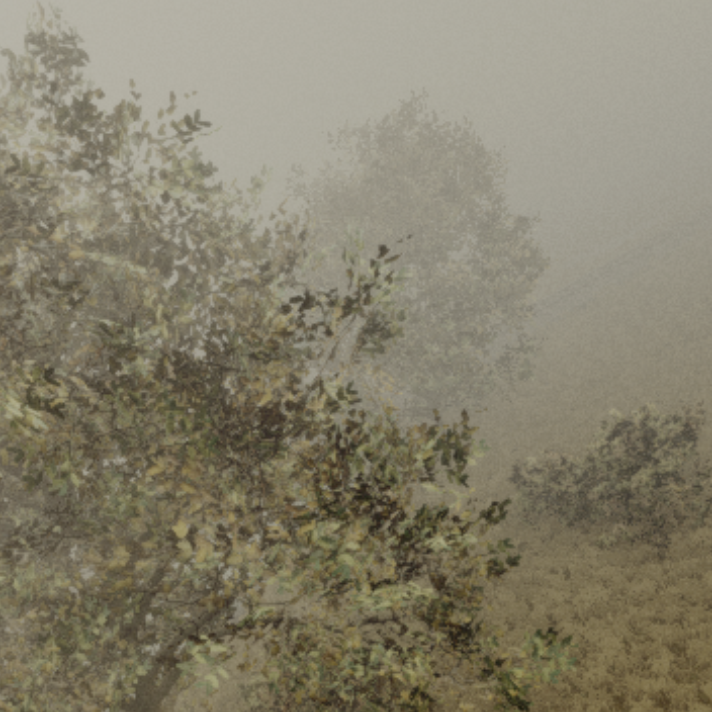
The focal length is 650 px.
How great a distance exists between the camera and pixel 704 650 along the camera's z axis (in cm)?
1405

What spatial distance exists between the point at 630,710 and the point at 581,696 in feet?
3.84

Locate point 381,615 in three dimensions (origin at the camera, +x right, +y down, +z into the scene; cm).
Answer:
(77, 821, 1954)

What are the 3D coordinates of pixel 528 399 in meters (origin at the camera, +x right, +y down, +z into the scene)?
(7.92, 2.38, 32.27)

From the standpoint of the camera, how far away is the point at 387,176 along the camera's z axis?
23780mm

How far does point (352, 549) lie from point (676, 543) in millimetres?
13634

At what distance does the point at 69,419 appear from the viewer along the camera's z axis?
7791mm

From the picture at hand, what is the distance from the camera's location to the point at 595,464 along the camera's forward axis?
1877 cm

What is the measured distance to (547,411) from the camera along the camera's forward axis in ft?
100.0

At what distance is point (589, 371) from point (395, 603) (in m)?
28.6

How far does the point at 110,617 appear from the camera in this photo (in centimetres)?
884

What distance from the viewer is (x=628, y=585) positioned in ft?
55.9

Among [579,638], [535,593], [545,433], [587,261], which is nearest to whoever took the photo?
[579,638]

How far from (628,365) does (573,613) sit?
61.2ft

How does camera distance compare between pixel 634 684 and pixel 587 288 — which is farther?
pixel 587 288

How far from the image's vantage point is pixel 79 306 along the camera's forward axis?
641 centimetres

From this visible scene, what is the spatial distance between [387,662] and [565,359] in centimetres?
2890

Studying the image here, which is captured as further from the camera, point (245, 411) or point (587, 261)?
point (587, 261)

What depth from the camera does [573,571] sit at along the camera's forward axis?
61.2 ft

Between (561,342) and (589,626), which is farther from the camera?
(561,342)

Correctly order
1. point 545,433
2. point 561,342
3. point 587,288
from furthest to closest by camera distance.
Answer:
point 587,288 > point 561,342 > point 545,433

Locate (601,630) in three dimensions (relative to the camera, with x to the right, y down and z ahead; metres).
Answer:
(5.78, 6.63, 15.58)
